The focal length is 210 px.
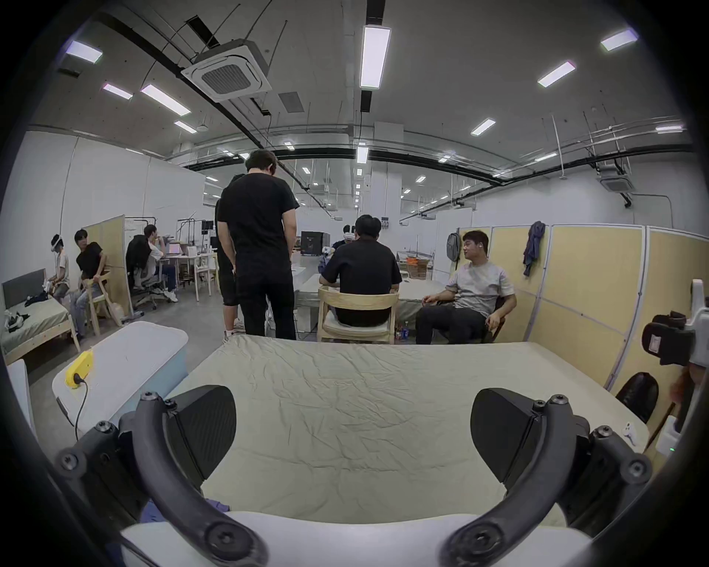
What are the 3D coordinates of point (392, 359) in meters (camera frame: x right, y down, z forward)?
(0.182, 0.360, 0.957)

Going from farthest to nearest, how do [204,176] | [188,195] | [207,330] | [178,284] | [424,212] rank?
1. [424,212]
2. [204,176]
3. [188,195]
4. [178,284]
5. [207,330]

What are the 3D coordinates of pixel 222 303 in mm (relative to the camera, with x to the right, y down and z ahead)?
(-2087, 304, 2892)

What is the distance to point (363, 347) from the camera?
3.519ft

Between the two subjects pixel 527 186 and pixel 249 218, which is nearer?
pixel 249 218

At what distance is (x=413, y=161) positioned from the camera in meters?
5.457

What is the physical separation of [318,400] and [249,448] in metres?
0.296

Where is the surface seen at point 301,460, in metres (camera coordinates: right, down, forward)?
(-0.140, 0.462, 0.414)

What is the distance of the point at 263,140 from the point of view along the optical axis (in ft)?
17.083

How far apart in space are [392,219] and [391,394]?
6.250 metres

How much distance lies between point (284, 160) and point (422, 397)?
7839 millimetres

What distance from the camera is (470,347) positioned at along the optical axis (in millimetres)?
1077

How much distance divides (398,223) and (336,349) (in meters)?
6.012

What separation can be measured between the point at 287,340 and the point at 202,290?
355.6 centimetres

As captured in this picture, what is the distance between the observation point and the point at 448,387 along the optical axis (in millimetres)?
743

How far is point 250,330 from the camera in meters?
1.316

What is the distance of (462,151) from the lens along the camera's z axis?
6.059 meters

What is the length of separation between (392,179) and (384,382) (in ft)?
21.800

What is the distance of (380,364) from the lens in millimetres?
917

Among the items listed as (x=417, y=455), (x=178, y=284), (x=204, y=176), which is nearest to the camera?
(x=417, y=455)

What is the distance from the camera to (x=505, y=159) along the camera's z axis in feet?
19.640

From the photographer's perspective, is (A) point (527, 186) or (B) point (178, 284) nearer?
(B) point (178, 284)
